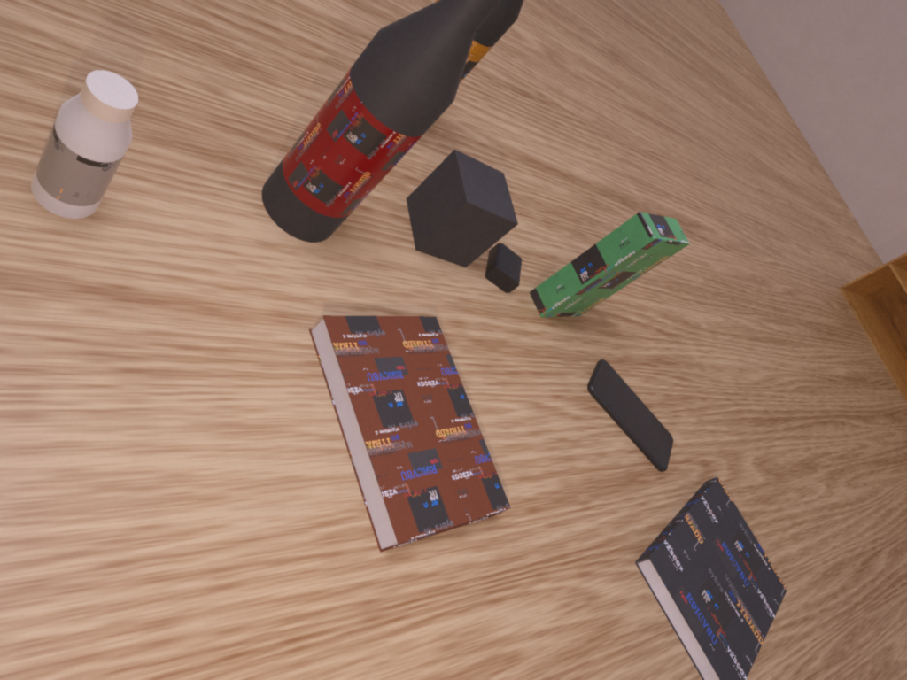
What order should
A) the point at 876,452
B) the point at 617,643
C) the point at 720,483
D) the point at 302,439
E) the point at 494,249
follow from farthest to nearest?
the point at 876,452, the point at 720,483, the point at 494,249, the point at 617,643, the point at 302,439

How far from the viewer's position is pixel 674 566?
0.713 m

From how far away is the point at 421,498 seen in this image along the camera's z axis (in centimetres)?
52.7

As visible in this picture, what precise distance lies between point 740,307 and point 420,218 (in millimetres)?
831

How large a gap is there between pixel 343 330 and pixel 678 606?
1.452 ft

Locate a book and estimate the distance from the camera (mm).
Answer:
(714, 583), 746 mm

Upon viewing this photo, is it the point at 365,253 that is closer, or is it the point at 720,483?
the point at 365,253

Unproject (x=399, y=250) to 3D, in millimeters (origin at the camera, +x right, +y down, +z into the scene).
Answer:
(-56, -94, 701)

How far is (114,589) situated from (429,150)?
2.005 feet

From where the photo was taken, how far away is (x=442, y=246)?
71.9 centimetres

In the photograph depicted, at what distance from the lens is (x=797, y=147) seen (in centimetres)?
262.8

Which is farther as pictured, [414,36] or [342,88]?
[342,88]

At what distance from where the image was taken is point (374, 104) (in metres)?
0.506

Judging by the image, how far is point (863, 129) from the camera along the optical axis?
2.705 metres

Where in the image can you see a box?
(461,210)

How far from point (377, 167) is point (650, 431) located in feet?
1.612

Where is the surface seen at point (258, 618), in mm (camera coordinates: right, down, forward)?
(-124, 177, 427)

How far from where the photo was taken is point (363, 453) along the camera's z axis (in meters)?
0.523

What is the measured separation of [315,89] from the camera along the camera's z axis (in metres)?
0.741
